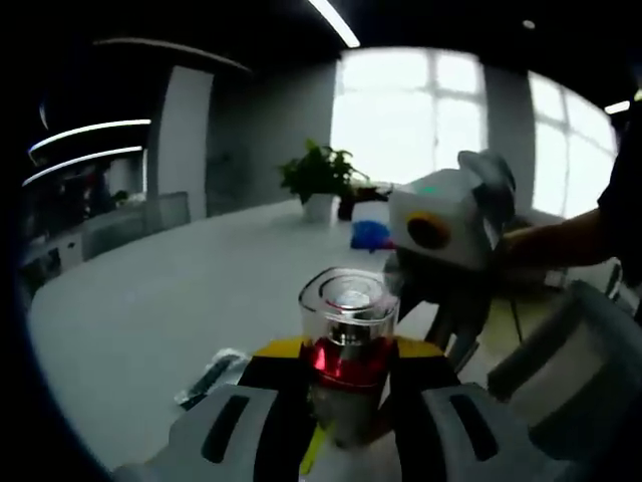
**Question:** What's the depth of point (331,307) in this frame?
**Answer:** I'd say 0.08 m.

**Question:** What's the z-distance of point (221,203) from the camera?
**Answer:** Its depth is about 2.75 m.

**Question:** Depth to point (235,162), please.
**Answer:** 2.49 m, roughly.

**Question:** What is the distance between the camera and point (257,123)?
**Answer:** 2.25 m or so.

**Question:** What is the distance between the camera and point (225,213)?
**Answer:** About 2.79 m from the camera.

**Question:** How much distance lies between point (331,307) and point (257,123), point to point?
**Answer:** roughly 2.91 m

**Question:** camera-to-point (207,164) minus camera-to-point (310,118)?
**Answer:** Approximately 0.55 m.

